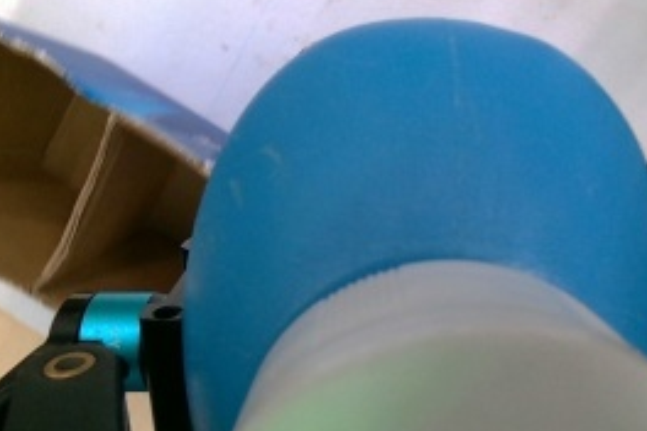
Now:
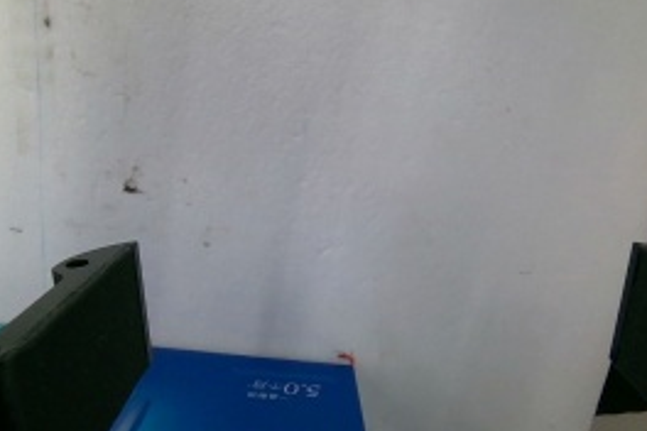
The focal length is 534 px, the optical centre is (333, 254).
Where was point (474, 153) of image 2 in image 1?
hidden
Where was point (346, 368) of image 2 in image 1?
hidden
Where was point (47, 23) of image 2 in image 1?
out of view
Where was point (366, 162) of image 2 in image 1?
hidden
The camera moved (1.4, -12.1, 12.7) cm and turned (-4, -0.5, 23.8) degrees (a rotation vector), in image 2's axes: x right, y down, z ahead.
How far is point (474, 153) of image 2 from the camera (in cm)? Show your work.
In image 1: hidden, so can't triangulate
Estimated depth ≈ 25.2 cm
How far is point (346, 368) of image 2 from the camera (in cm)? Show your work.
In image 1: hidden, so can't triangulate
Estimated depth ≈ 27.5 cm
